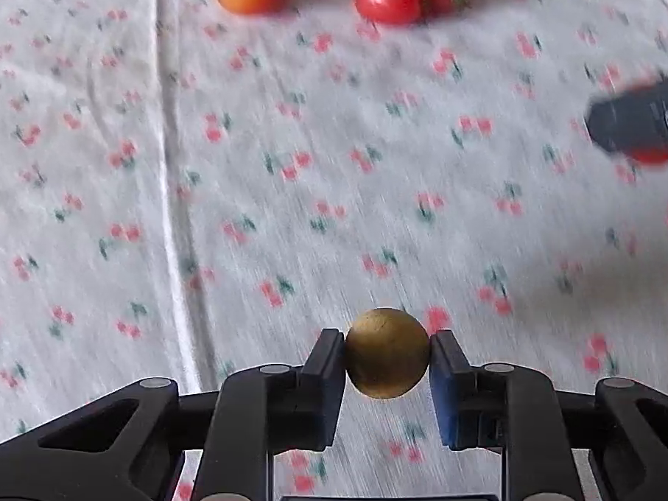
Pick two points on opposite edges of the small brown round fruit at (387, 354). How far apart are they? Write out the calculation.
Actual span ≈ 2.5 cm
Edge pixels: (387, 308), (387, 398)
Span in the image = 398 - 308 = 90 px
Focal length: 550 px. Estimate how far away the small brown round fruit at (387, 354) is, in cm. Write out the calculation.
Depth = focal length · actual span / span in the image = 550 · 2.5 / 90 = 15.3 cm
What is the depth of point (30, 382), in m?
0.18
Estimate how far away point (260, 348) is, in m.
0.19
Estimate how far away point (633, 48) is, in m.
0.27
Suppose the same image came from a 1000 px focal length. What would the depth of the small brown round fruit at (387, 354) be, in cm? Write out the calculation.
Depth = focal length · actual span / span in the image = 1000 · 2.5 / 90 = 27.8 cm
